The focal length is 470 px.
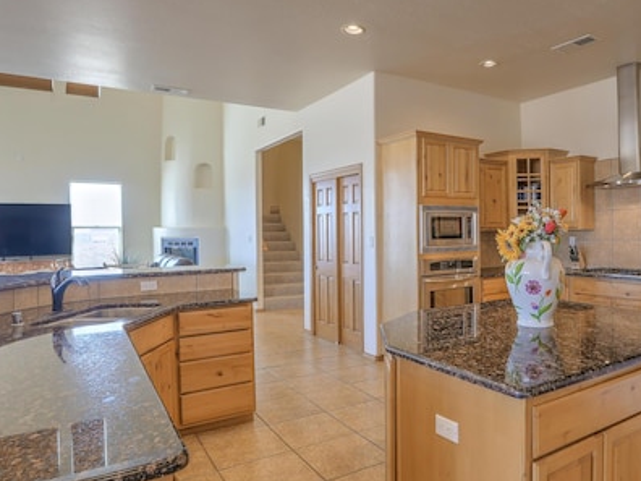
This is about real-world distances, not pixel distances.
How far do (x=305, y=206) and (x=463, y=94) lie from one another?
250 cm

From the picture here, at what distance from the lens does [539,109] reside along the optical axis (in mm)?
5713

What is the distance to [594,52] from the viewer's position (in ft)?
13.6

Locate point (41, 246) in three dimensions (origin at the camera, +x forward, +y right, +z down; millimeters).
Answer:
(9614, -5060, 111)

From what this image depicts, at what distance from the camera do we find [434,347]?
1.85 m

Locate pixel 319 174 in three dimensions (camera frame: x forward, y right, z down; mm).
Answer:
(6033, 24, -839)

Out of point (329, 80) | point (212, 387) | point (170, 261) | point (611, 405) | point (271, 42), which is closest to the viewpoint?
point (611, 405)

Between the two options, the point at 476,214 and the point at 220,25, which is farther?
the point at 476,214

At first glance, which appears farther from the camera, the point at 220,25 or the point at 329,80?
the point at 329,80

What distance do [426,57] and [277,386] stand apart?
11.1 feet

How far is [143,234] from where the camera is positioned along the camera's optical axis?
11.0 metres

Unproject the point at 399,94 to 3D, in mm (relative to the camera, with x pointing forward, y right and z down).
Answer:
(5093, 878, -1593)

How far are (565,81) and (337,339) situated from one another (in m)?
4.00

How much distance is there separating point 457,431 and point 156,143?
1068 cm

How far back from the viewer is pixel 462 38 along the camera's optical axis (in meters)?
3.95

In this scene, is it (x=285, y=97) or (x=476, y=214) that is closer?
(x=476, y=214)

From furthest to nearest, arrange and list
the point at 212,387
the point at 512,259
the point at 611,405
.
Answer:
1. the point at 212,387
2. the point at 512,259
3. the point at 611,405

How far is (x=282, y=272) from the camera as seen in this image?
9.27 metres

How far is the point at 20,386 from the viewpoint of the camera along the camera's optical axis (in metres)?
1.60

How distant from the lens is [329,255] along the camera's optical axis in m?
5.91

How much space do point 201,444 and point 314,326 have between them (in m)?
3.11

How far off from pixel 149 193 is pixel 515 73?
8.48 metres

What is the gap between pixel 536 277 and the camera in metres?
2.02
